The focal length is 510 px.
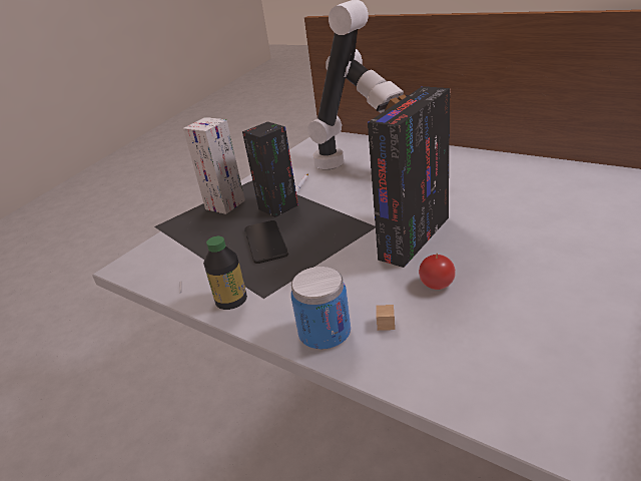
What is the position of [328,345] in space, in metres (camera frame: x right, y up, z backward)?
(0.012, -0.161, -0.789)

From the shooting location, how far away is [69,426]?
1639 mm

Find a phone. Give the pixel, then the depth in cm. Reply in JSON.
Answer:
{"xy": [265, 242], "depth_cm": 107.6}

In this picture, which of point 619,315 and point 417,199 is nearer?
point 619,315

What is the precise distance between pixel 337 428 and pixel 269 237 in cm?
71.6

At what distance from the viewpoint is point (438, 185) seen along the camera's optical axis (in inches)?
39.23

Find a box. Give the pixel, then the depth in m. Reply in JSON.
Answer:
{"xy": [270, 167], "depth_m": 1.121}

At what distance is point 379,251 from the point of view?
970 mm

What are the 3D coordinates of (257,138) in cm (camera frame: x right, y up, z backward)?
(-13.2, 21.4, -108.1)

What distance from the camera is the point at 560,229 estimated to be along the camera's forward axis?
39.26 inches

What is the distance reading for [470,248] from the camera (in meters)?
0.983

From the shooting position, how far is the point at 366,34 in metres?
1.378

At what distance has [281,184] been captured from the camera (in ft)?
3.801

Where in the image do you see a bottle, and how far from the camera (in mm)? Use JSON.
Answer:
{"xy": [224, 275], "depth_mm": 875}

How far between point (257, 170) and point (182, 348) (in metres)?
0.996

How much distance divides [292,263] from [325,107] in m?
0.464

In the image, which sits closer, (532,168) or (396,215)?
(396,215)

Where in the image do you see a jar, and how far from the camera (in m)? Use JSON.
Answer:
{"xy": [321, 308], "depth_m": 0.751}

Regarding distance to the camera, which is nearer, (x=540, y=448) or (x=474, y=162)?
(x=540, y=448)

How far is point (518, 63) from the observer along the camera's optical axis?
3.925 ft

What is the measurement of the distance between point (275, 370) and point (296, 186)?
2.429 ft
